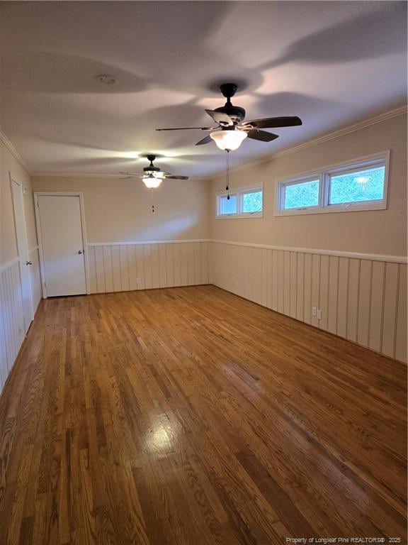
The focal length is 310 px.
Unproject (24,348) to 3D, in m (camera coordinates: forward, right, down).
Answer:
(3.71, -2.14, 0.91)

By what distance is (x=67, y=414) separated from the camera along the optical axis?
7.90 ft

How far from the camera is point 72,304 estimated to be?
230 inches

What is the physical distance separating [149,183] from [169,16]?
340cm

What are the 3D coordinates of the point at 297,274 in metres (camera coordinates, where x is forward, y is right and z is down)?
(4.45, 1.34, 0.03)

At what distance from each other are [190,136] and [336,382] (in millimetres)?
2994

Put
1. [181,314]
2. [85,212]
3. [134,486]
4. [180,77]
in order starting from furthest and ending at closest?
1. [85,212]
2. [181,314]
3. [180,77]
4. [134,486]

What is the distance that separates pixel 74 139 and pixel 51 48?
1.99 m

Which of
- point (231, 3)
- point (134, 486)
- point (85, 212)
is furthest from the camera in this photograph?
point (85, 212)

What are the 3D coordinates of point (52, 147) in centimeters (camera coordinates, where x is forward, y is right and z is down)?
(398, -194, -160)

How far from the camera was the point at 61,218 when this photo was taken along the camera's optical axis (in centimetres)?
622

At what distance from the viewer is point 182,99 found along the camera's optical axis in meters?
2.53

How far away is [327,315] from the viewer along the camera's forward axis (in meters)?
3.96

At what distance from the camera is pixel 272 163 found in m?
4.85

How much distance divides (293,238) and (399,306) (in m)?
1.79

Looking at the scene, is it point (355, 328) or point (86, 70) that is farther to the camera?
point (355, 328)

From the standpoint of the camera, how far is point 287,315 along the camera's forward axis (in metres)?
4.71

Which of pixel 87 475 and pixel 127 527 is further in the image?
pixel 87 475

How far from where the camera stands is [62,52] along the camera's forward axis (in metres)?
1.81

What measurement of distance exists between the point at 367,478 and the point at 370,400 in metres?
0.85

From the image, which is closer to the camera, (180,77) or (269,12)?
(269,12)

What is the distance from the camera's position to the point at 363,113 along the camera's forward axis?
302 cm

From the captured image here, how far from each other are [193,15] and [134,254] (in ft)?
18.3
